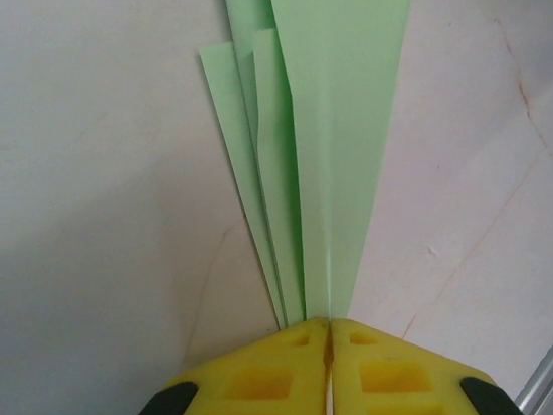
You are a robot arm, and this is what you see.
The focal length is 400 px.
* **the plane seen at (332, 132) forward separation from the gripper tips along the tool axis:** 0.013 metres
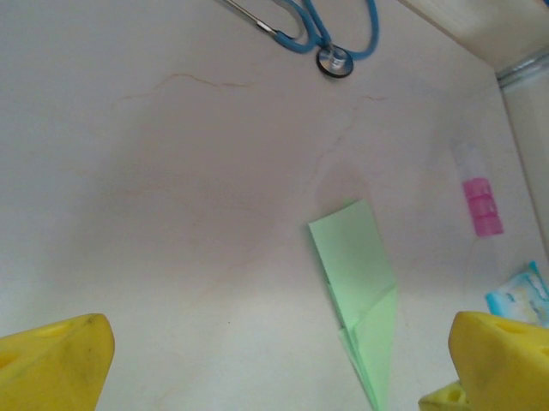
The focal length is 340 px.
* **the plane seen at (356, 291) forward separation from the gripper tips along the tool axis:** 0.191 metres
